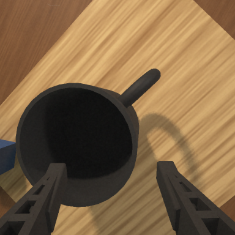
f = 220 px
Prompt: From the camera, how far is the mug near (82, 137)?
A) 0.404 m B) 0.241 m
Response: B

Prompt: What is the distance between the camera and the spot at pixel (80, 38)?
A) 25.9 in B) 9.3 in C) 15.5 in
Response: B

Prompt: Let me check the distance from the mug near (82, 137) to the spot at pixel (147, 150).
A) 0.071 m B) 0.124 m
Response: A

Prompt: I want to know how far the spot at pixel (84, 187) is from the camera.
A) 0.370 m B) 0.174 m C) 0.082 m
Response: B

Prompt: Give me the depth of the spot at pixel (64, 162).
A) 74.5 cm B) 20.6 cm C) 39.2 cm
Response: B

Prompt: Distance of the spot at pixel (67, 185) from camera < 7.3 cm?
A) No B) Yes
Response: A

